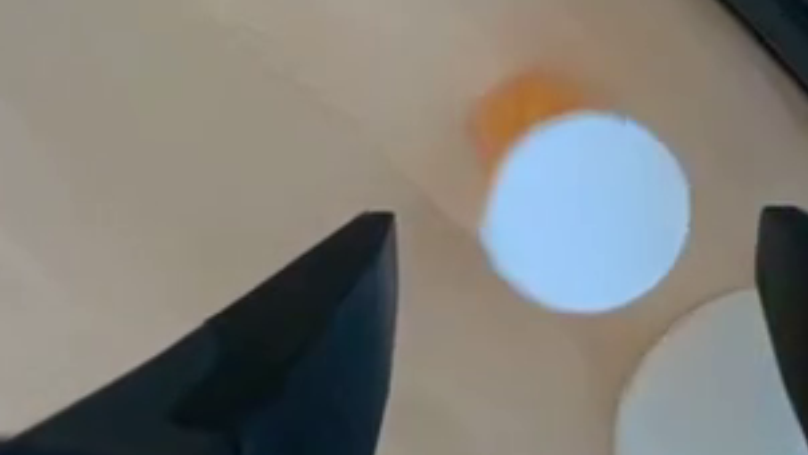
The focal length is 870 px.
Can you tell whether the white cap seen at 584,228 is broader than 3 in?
no

